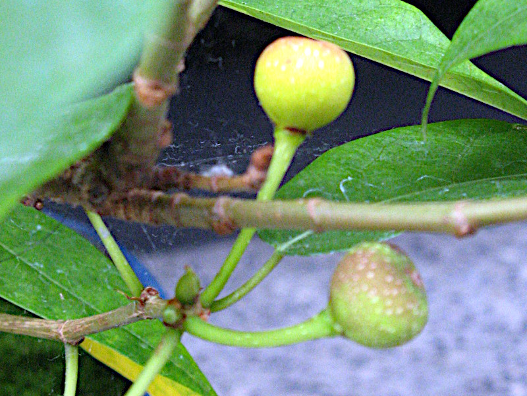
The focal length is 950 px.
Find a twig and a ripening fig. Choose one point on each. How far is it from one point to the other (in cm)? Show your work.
Twig: pixel (219, 181), depth: about 14.6 cm
Ripening fig: pixel (378, 296), depth: about 15.4 cm
Gap in the image plane: about 3.2 cm
Depth gap = 15.4 - 14.6 = 0.8 cm
Distance = sqrt(gap in the image plane^2 + depth gap^2) = sqrt(3.2^2 + 0.8^2) = 3.3 cm
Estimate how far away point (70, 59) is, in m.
0.09
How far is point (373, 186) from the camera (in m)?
0.20
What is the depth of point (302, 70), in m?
0.16
